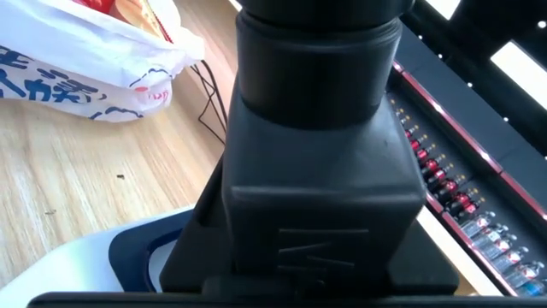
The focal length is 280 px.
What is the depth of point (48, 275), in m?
0.087
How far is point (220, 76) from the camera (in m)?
0.547
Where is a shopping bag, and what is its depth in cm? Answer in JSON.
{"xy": [86, 65], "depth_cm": 17.1}
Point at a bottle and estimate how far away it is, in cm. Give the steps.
Pixel: (509, 259)
Opposite edges: (495, 268), (526, 247)
Size in the image = √((526 − 495)² + (268 − 247)²) = 37 px
Actual size ≈ 18.9 cm
Depth = focal length × actual size ÷ size in the image = 280 × 18.9 ÷ 37 = 143.0 cm
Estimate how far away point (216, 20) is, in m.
0.563
